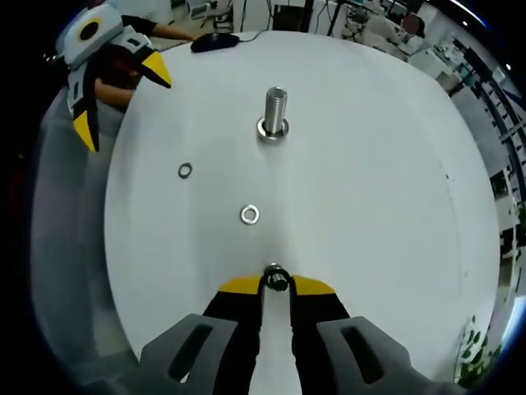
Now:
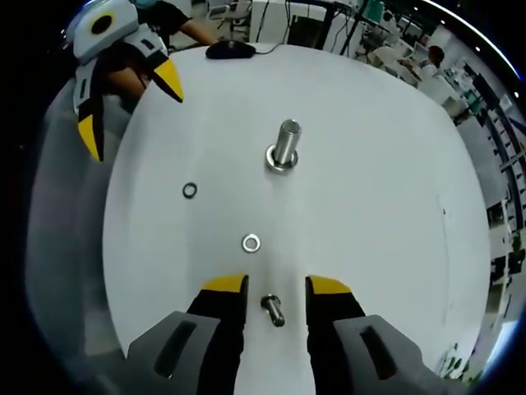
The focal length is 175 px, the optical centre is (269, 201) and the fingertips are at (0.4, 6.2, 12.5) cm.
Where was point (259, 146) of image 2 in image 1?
[249, 122]
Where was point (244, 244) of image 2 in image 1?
[243, 216]
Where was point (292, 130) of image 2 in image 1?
[278, 95]
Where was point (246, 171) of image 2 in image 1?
[238, 146]
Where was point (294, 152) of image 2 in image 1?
[284, 121]
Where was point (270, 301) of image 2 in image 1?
[275, 274]
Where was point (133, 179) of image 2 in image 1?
[130, 171]
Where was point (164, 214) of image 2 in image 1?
[162, 197]
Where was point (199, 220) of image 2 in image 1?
[196, 199]
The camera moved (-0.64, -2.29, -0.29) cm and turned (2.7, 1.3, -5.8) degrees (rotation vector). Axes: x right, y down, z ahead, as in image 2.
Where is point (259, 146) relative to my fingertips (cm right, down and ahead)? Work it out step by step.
Same point in image 1: (249, 122)
Lens distortion: too large to triangulate
Depth by eye ≈ 20.7 cm
Right of the camera ≈ -1.2 cm
Down from the camera ≈ -6.7 cm
From the fingertips = (right, down, depth) − fingertips = (-1.2, -6.7, 20.7) − (0.4, 6.2, 12.5) = (-1.6, -12.9, 8.2) cm
Would the fingertips close on that exact spot? no
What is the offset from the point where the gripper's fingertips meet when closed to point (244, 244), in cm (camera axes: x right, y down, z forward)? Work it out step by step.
Same point in image 1: (243, 216)
Lens distortion: small
With the camera's turn undone = (243, 216) rotated by (-2.7, -1.3, 5.8) degrees = (237, 221)
Parallax in y = 221 − 244 = -23 px
Pixels from centre = 221 − 201 = 20 px
Depth = (focal length × move down − pixels from centre × move ahead) / parallax = (175 × (-2.29) − 20 × (-0.29)) / (-23) = (-400.75 − (-5.8)) / (-23) = -394.95 / (-23) = 17.2 cm
Right of the camera ≈ -2.5 cm
Down from the camera ≈ 4.4 cm
From the fingertips = (right, down, depth) − fingertips = (-2.5, 4.4, 17.2) − (0.4, 6.2, 12.5) = (-2.9, -1.8, 4.7) cm
Would the fingertips close on that exact spot? no
